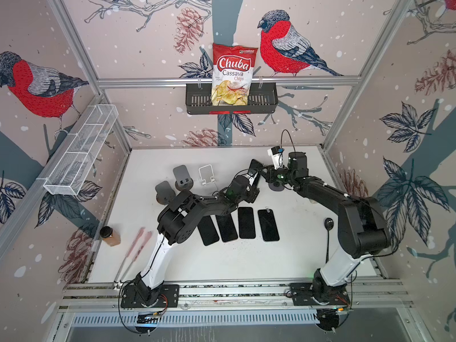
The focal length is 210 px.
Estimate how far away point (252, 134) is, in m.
1.229
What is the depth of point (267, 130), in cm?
121.2
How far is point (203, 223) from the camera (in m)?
0.916
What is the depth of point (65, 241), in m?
0.777
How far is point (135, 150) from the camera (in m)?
1.246
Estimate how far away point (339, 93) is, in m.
1.014
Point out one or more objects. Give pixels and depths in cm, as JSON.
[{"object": "black phone", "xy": [246, 227], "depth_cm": 90.3}, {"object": "black phone", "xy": [267, 219], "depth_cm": 94.3}, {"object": "wooden round phone stand", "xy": [183, 181], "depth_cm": 101.1}, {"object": "purple edged phone on stand", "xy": [228, 232], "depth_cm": 90.2}, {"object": "white wire mesh basket", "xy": [66, 175], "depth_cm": 71.5}, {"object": "white wire phone stand", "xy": [206, 173], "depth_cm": 99.7}]
